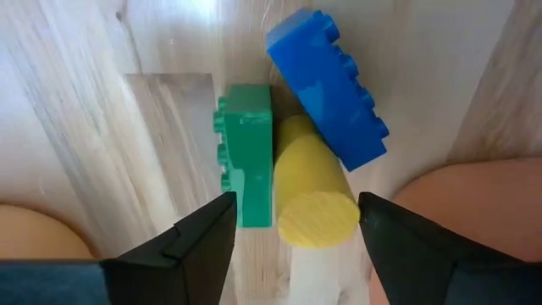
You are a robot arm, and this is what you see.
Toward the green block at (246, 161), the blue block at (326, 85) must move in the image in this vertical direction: down.
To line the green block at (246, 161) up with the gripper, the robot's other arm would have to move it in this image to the right.
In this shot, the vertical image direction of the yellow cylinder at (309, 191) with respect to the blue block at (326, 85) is down.
